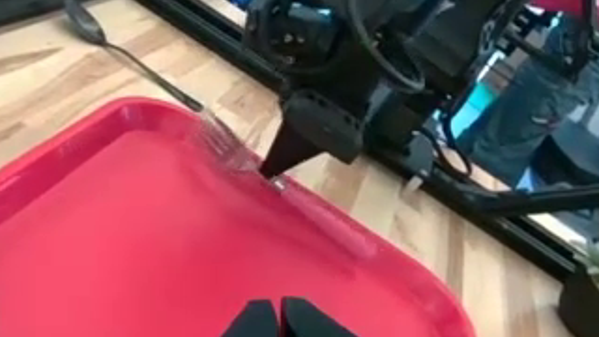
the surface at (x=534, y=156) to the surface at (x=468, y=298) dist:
2165 mm
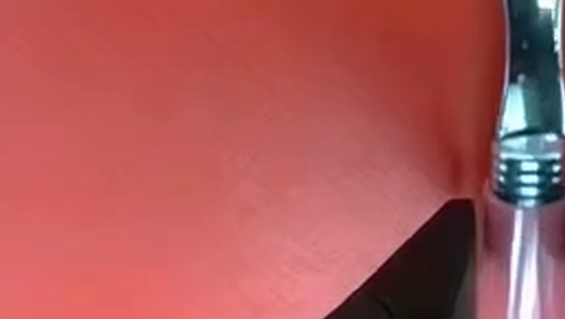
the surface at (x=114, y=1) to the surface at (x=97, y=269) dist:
47 mm
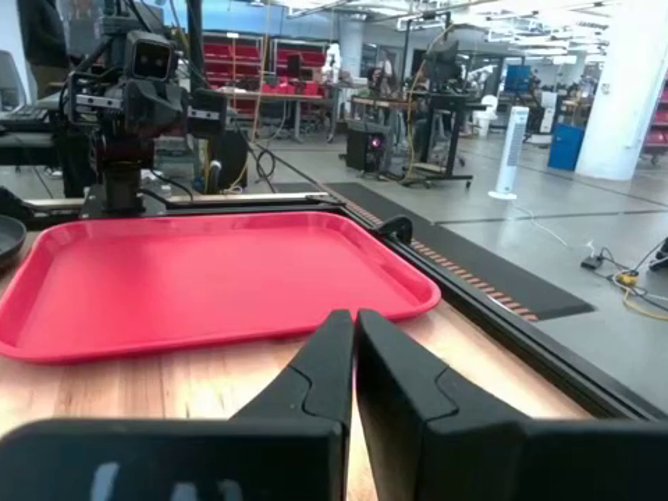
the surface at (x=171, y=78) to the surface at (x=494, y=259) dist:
2639 mm
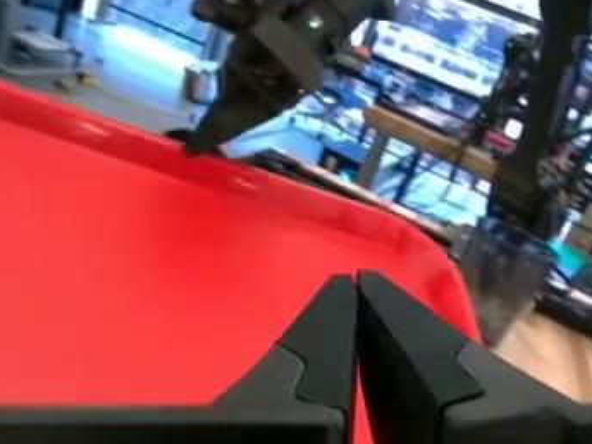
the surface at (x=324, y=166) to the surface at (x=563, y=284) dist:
2307 mm
